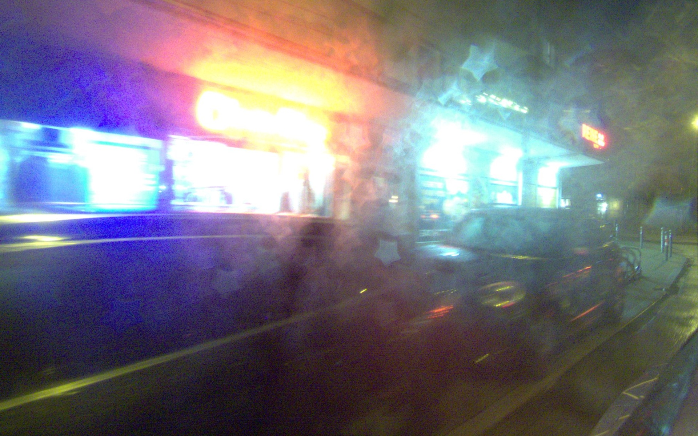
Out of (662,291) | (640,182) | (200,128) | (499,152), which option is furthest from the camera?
(640,182)

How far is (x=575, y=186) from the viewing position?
40.6m

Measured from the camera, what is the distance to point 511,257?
12.9 feet

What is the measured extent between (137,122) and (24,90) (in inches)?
54.6

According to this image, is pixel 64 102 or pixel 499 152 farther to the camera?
pixel 499 152

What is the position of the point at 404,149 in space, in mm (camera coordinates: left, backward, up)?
(-1661, -9940, 1703)

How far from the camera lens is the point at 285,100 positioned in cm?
175

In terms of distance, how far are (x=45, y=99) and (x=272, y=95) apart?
519cm

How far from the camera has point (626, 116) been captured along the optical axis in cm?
3728

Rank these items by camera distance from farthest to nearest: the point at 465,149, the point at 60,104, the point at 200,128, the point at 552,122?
the point at 552,122 > the point at 465,149 > the point at 200,128 > the point at 60,104

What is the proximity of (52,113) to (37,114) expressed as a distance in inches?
6.6

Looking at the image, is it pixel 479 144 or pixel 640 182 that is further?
pixel 640 182

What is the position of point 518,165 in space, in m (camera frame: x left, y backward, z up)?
(-6.93, -14.40, 1.86)

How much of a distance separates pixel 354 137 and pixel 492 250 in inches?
213

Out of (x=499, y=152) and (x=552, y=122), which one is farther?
(x=552, y=122)

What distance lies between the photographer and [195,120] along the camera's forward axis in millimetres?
6327

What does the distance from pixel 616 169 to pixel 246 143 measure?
43.3 meters

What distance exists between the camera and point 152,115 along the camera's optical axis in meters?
5.95

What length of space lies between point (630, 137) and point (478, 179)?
36.9 metres

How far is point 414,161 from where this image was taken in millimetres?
10218

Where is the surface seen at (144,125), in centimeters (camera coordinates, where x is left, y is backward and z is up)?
(326, -588, 139)

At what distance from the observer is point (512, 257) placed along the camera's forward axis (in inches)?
153

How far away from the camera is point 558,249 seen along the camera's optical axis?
12.8 feet
